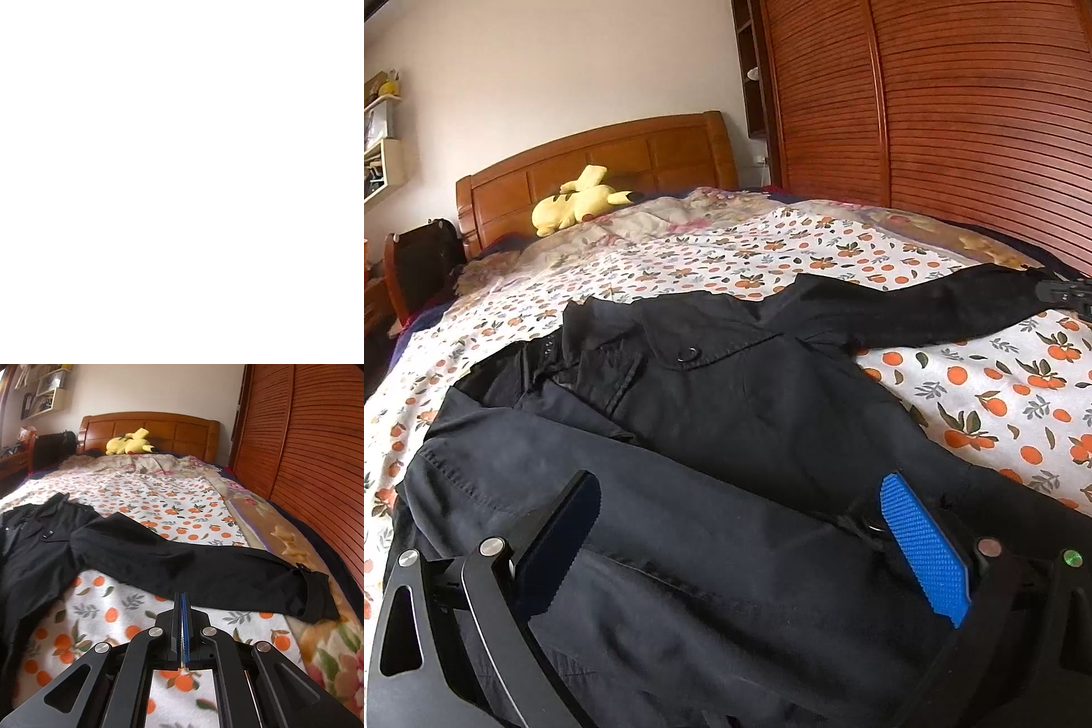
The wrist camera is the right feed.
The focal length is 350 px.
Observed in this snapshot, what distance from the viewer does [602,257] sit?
0.91 meters

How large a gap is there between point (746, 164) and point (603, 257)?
1.34 m

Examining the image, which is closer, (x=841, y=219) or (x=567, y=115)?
(x=841, y=219)

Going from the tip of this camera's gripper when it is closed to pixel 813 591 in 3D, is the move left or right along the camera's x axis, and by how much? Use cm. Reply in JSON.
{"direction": "right", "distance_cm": 3.0}

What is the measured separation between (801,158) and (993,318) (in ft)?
4.21

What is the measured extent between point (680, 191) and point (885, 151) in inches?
40.72

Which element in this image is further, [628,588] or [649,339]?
[649,339]

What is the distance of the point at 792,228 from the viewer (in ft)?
2.57

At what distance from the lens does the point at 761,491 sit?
7.81 inches

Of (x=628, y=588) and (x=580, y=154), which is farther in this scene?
(x=580, y=154)

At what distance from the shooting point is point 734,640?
101 millimetres

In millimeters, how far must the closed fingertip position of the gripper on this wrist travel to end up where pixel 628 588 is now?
83

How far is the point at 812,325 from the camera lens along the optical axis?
13.14 inches

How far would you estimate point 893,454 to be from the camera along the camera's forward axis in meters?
0.20

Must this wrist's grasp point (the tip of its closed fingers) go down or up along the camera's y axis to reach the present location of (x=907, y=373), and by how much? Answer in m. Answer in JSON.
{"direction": "up", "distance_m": 0.032}

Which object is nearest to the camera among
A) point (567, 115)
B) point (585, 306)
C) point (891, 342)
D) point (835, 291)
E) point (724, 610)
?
point (724, 610)

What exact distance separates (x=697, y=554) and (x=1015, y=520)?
0.17 metres

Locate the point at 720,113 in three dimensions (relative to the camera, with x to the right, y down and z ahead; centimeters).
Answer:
(-5.8, -144.4, 159.1)

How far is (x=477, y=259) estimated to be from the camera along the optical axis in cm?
123.4

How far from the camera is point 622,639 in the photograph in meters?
0.12

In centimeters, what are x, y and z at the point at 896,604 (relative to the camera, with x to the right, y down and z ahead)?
(6.8, 9.8, 10.2)

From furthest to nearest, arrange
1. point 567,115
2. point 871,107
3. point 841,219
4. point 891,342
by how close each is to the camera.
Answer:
1. point 567,115
2. point 871,107
3. point 841,219
4. point 891,342

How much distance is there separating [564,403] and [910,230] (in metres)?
0.67

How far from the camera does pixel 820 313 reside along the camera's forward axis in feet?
1.12

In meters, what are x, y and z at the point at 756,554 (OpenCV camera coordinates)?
(0.012, 0.082, 0.132)

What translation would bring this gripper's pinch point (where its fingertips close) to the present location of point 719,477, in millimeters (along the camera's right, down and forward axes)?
(-10, 34, 85)

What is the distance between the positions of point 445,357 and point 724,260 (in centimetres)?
59.0
